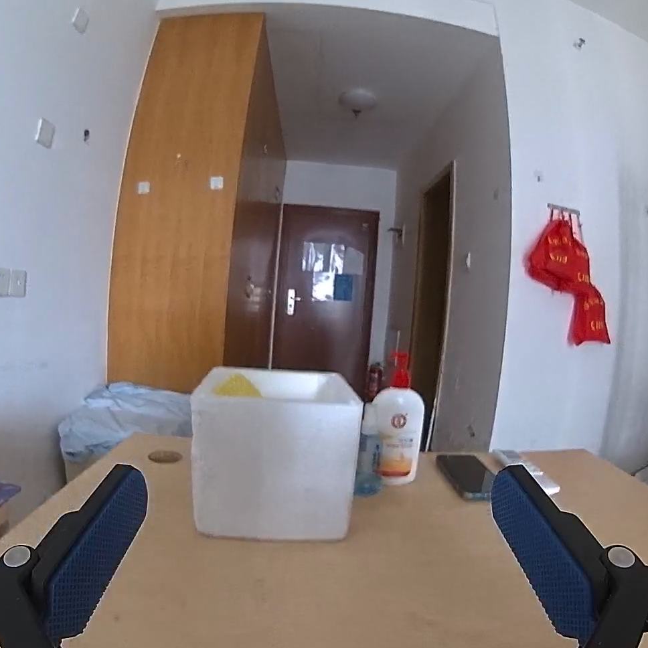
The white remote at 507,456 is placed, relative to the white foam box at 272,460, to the right in this shot.
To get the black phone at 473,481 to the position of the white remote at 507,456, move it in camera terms 10.4 centimetres to the right, 0.8 centimetres up and 9.4 centimetres forward.
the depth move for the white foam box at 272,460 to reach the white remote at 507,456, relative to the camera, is farther
